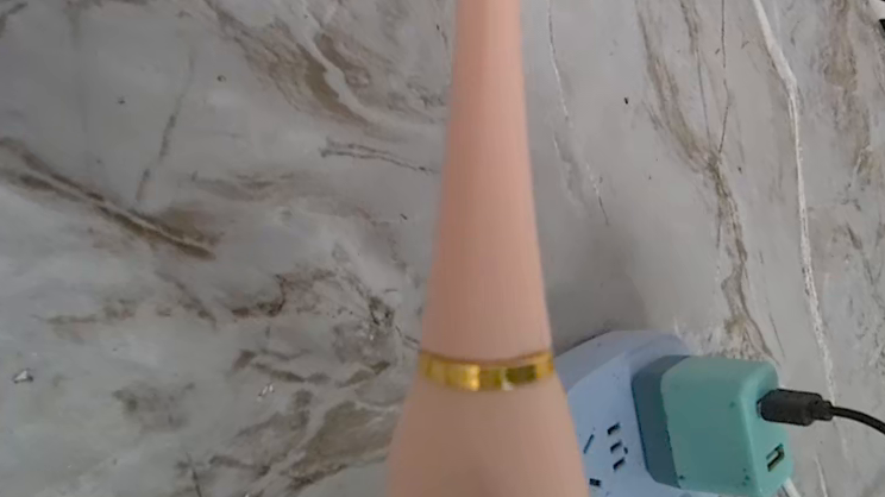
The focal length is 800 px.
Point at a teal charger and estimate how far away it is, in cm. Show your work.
Location: (713, 445)
Opposite edges: (641, 440), (767, 420)
Span in the image = sqrt((767 - 641)^2 + (440 - 420)^2) = 128 px
Physical span: about 4.7 cm
Depth = focal length * physical span / span in the image = 800 * 4.7 / 128 = 29.4 cm
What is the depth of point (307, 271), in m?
0.24
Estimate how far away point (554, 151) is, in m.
0.32
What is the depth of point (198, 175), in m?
0.22
